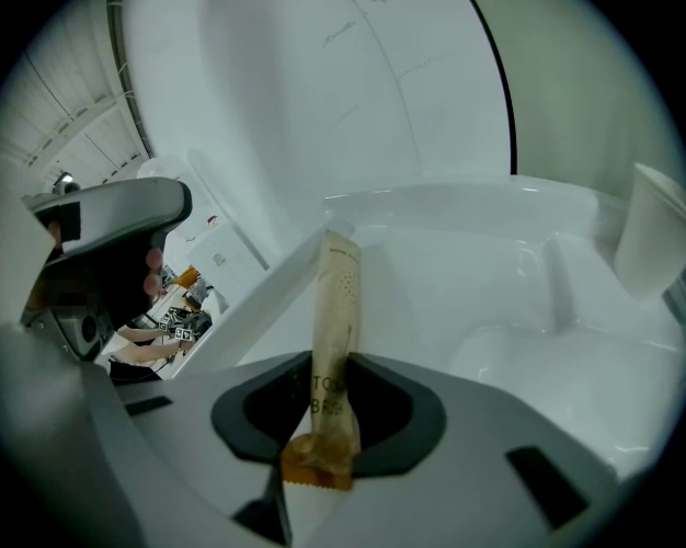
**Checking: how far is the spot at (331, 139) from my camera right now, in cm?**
18.8cm

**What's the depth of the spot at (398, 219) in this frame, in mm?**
191mm

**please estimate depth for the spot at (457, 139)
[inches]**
4.4in

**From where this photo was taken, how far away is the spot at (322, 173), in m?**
0.241m

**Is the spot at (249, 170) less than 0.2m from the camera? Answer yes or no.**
no

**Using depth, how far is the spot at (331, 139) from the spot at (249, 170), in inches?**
11.2in

